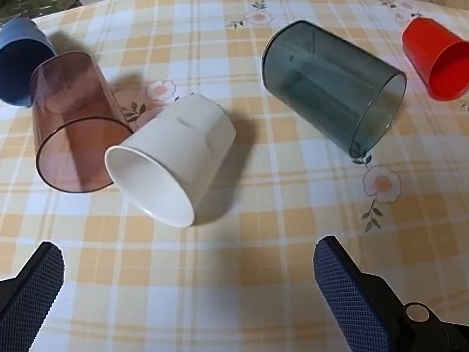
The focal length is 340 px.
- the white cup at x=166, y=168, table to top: 6.2 centimeters
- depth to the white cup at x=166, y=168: 17.0 centimeters
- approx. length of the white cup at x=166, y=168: 8.2 centimeters
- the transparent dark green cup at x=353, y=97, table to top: 6.8 centimeters
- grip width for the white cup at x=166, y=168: 5.2 centimeters
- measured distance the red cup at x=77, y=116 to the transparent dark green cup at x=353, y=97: 16.8 centimeters
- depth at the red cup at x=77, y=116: 19.4 centimeters
